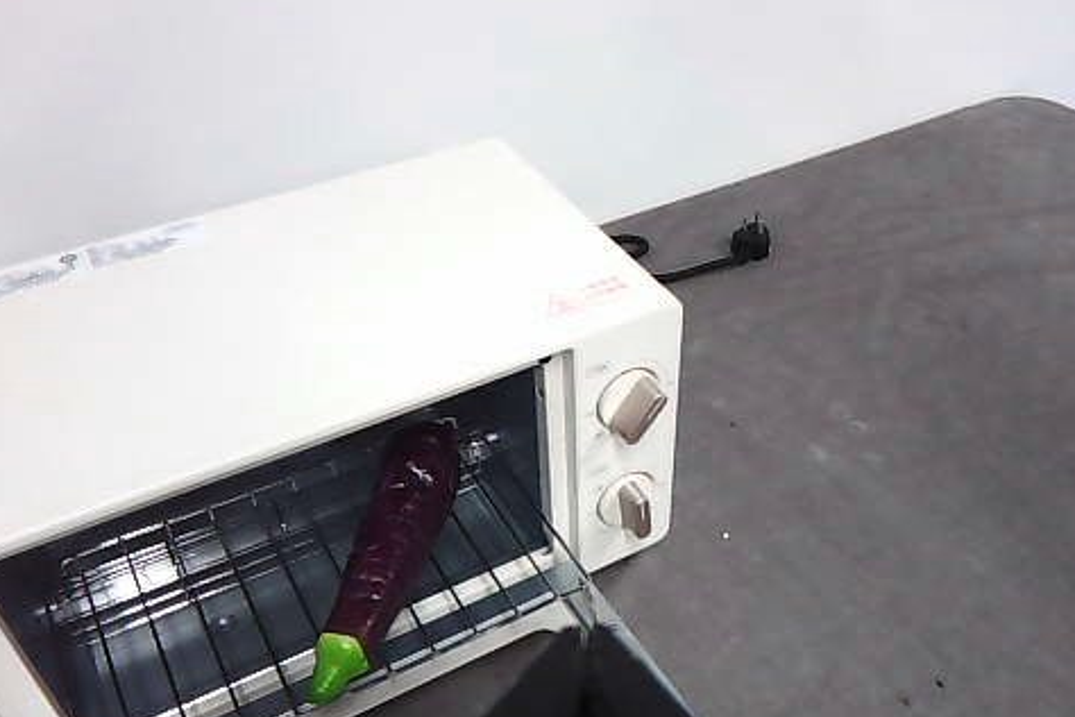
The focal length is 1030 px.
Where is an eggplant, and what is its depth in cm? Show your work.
Position in the image: (413, 495)
Edges: (341, 692), (438, 423)
Span in the image = sqrt((438 - 341)^2 + (692 - 423)^2) = 286 px
Real span: about 15.4 cm
Distance from the camera = focal length * real span / span in the image = 1030 * 15.4 / 286 = 55.5 cm
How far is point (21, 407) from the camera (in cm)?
45.5
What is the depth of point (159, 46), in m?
0.677
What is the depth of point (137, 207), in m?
0.736
